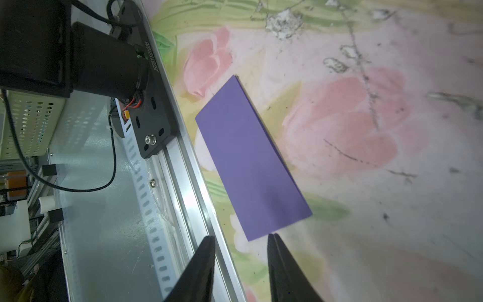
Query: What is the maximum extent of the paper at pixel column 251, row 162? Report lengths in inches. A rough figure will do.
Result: 5 in
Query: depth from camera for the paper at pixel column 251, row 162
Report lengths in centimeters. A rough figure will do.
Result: 14 cm
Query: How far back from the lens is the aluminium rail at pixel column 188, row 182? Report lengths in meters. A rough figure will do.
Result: 0.19 m
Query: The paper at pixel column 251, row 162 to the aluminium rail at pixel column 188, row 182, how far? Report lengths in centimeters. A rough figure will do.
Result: 8 cm
